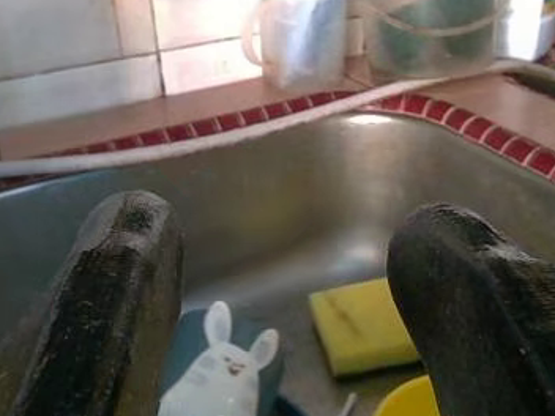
<question>how far between the small white rabbit-shaped cup at pixel 208,404 and the point at 536,170
A. 14.3cm
B. 41.2cm
C. 8.4cm
D. 24.2cm</question>
<answer>D</answer>
<question>How far away from the viewer does the small white rabbit-shaped cup at pixel 208,404 sit?
A. 52.6cm
B. 35.9cm</question>
<answer>B</answer>
<question>From where this photo was taken, how far away is the point at 275,24?
A. 98.1cm
B. 11.8cm
C. 48.4cm
D. 23.9cm</question>
<answer>C</answer>
<question>What distance separates the point at 196,22 from the point at 237,314?
A. 23.5cm
B. 48.2cm</question>
<answer>A</answer>
<question>Tell me the distance between the point at 423,314 and the point at 259,123.
A. 38.1cm
B. 19.6cm
C. 74.3cm</question>
<answer>A</answer>
<question>More than 19cm between the camera and the point at 536,170?
A. No
B. Yes</question>
<answer>B</answer>
<question>From this vantage point, how far off is the point at 401,112?
A. 102.8cm
B. 49.2cm
C. 214.6cm</question>
<answer>B</answer>
